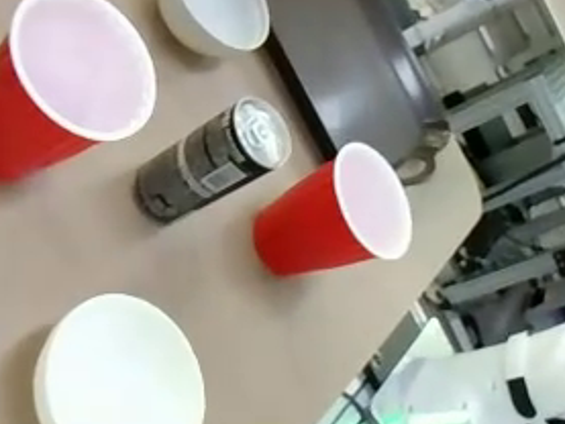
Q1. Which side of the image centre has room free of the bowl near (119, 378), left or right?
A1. right

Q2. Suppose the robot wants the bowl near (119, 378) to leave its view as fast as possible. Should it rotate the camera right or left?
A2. right

